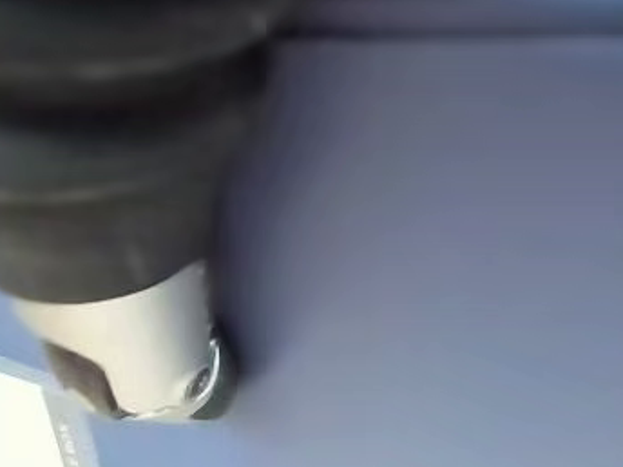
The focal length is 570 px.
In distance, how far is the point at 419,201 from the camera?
8.5 cm

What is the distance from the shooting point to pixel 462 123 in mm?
78

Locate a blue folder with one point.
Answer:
[562, 306]

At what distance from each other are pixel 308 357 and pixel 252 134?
0.135 ft

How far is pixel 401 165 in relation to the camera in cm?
8.4

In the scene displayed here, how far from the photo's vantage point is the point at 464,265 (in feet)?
0.282

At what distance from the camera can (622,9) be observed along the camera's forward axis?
2.62 inches

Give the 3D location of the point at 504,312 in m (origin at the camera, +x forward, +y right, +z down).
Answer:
(0.086, 0.030, 0.012)

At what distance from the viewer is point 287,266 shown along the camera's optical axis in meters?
0.098

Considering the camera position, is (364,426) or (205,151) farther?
(364,426)

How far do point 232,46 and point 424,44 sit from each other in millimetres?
27

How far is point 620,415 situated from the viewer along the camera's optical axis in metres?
0.085

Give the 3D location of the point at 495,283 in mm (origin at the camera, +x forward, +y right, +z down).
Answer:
(85, 28, 8)

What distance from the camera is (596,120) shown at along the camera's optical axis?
0.072 metres

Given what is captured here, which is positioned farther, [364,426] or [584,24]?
[364,426]

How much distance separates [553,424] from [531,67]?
0.056m
